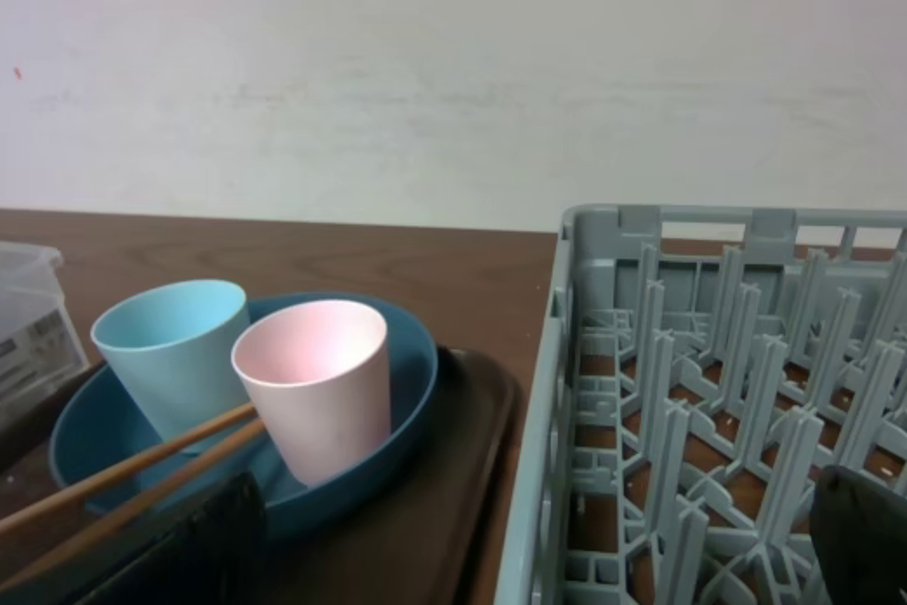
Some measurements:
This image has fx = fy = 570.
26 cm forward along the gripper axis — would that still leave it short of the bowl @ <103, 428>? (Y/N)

N

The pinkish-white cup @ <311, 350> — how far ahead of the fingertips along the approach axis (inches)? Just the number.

7.9

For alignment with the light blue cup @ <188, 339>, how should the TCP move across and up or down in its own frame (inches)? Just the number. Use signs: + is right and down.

-6.6, 2.3

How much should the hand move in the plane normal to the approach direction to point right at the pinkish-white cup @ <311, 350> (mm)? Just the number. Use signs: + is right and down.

-119, 78

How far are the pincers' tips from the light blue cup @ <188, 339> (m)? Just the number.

0.250

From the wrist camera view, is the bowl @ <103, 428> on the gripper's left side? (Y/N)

Y

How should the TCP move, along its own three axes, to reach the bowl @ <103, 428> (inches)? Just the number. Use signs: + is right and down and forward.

-9.1, 4.5, 7.0

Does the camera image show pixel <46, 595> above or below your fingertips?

below

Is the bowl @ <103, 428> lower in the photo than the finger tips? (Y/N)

N

